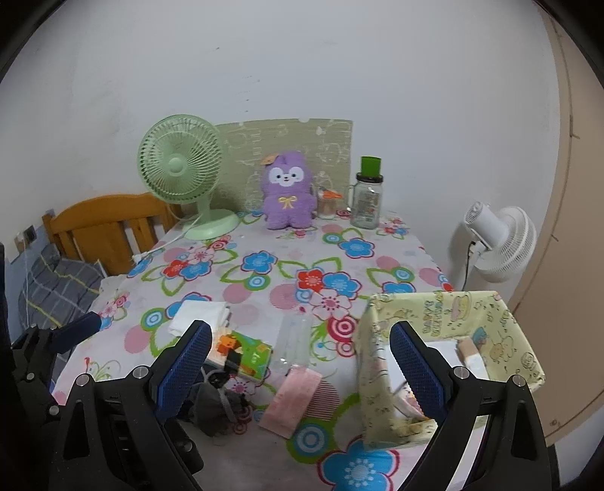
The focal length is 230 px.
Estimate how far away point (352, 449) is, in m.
0.182
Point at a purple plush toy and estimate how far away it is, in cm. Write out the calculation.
Position in the image: (290, 203)
Opposite edges: (263, 192), (310, 188)
Span in pixels = √((310 − 263)² + (192 − 188)²) = 47 px
Physical span ≈ 12.4 cm
Depth = focal length × physical span ÷ span in pixels = 230 × 12.4 ÷ 47 = 60.7 cm
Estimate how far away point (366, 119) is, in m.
0.573
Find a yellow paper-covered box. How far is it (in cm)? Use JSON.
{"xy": [481, 316], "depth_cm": 24.8}
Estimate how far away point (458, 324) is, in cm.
25.7
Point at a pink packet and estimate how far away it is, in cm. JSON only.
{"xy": [284, 413], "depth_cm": 21.9}
